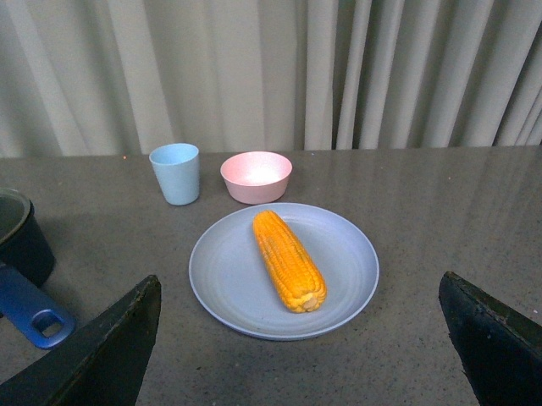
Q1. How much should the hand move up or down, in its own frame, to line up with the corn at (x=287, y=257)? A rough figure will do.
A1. down: 17 cm

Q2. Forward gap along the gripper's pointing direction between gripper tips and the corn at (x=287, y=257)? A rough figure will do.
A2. ~22 cm

